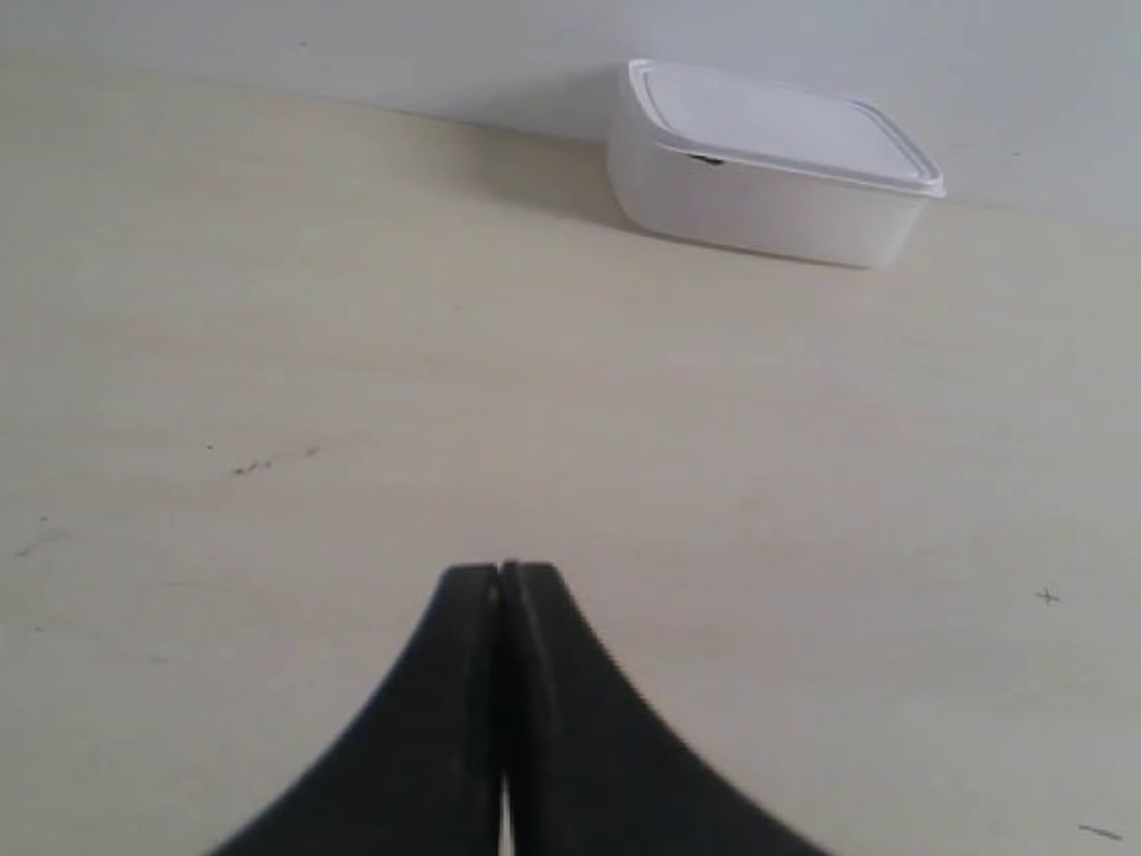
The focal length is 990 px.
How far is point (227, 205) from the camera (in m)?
0.523
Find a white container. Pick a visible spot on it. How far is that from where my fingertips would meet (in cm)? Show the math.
Where the fingertips would meet: pixel (503, 637), depth ≈ 12.0 cm
White container: pixel (767, 193), depth ≈ 56.8 cm
Forward = object depth - fingertip depth = 56.8 - 12.0 = 44.8 cm
Right of the fingertips ≈ 15.6 cm
Down from the fingertips ≈ -13.4 cm
Distance = sqrt(forward^2 + right^2 + down^2) = sqrt(44.8^2 + 15.6^2 + (-13.4)^2) = 49.3 cm
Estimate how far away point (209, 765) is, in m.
0.276
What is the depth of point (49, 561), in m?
0.321
